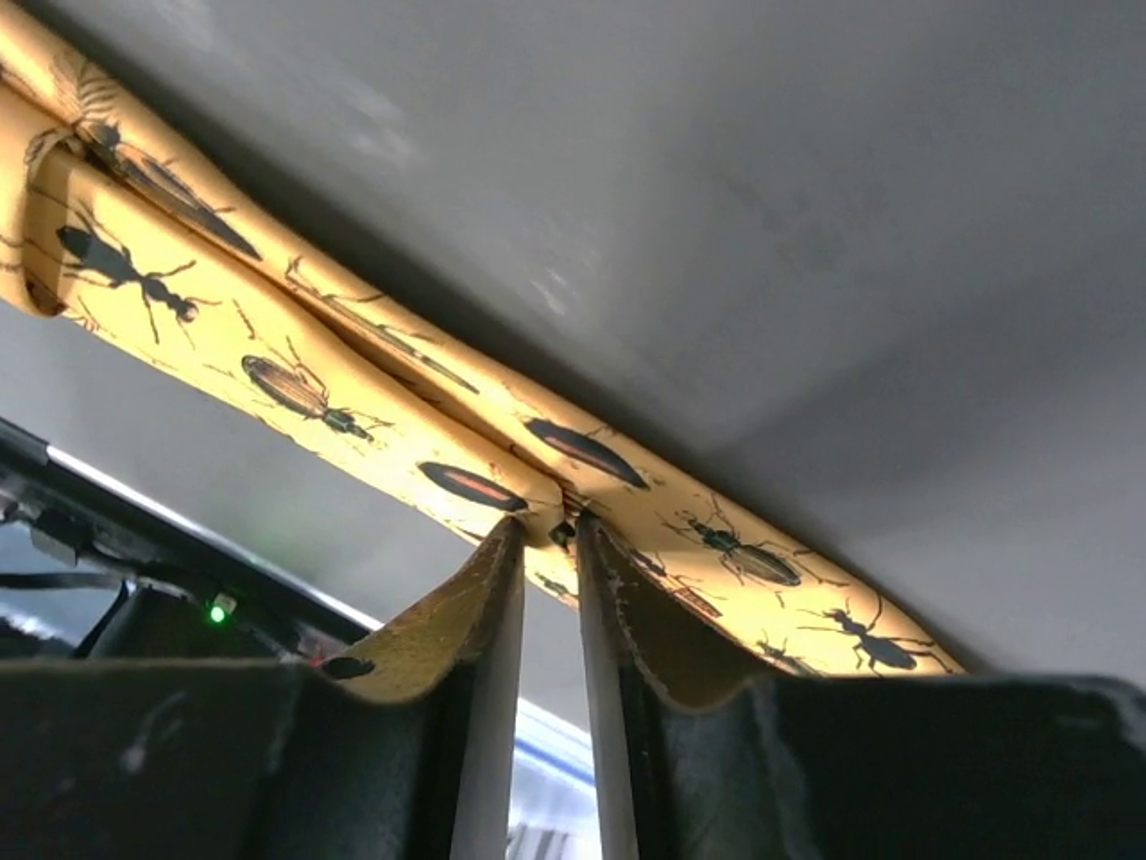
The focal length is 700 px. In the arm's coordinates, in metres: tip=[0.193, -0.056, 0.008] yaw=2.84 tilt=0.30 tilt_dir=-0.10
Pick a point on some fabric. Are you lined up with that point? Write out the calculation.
Fabric: at (129, 240)
Where the gripper would land: (555, 531)
Gap right in the image ≈ -0.069 m
Gap up in the image ≈ 0.061 m
Image right, in the arm's axes = (cos(yaw), sin(yaw)) = (cos(2.84), sin(2.84)) = (-0.955, 0.297)
Image up, in the arm's axes = (-sin(yaw), cos(yaw)) = (-0.297, -0.955)
Move = gap right × image right + gap up × image up = -0.069 × (-0.955, 0.297) + 0.061 × (-0.297, -0.955) = (0.048, -0.079) m
Goal = tip + move = (0.193, -0.056) + (0.048, -0.079) = (0.241, -0.135) m
Length of the move = √(0.048² + (-0.079)²) = 0.092 m
Lined up (within 0.02 m)? 0.092 ≥ 0.02, so no
